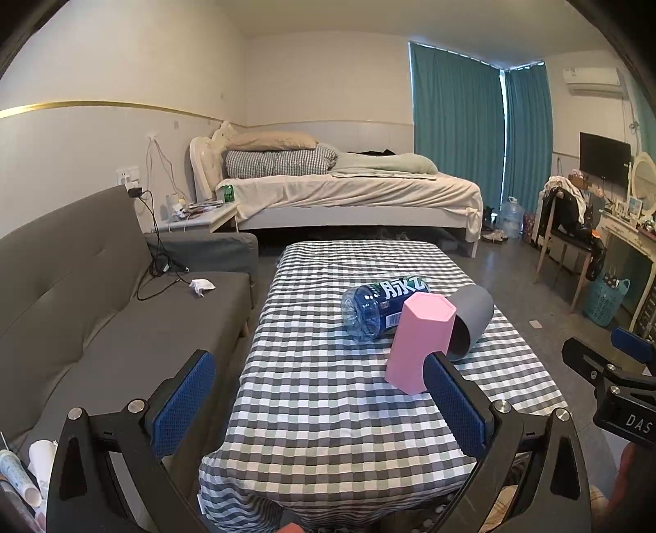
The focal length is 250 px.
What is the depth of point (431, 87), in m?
2.366
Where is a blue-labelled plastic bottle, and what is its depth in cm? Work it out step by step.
Position in the image: (372, 308)
Edge pixels: (381, 282), (391, 328)
Apparent span = sqrt((391 - 381)^2 + (328 - 282)^2) = 47 px
Physical span ≈ 5.9 cm
Depth = focal length * physical span / apparent span = 250 * 5.9 / 47 = 31.4 cm
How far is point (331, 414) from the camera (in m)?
0.223
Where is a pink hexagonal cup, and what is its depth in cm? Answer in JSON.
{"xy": [427, 321], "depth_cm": 20.5}
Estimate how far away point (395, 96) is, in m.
2.498
